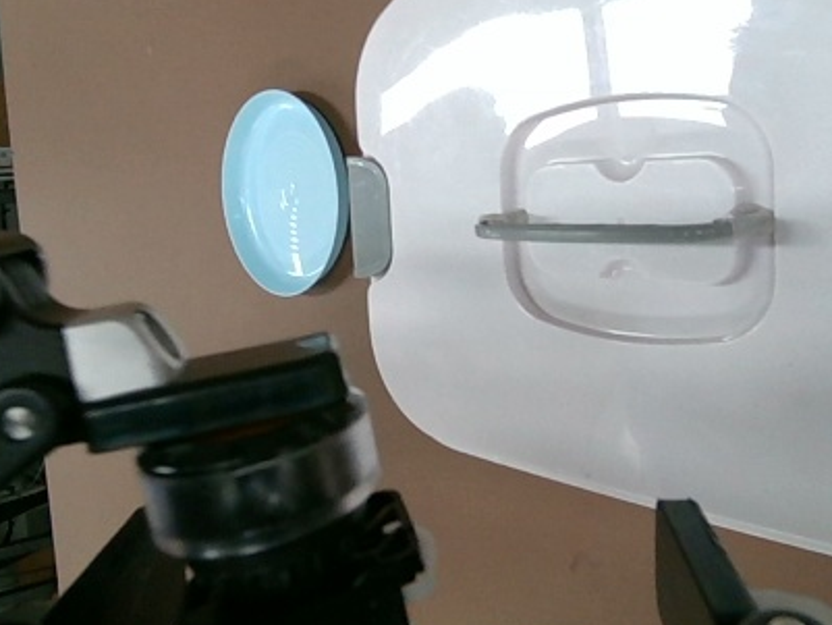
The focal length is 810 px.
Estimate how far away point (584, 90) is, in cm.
33.0
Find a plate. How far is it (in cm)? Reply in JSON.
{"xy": [285, 167], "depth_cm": 71.1}
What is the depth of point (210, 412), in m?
0.155
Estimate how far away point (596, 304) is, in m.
0.338
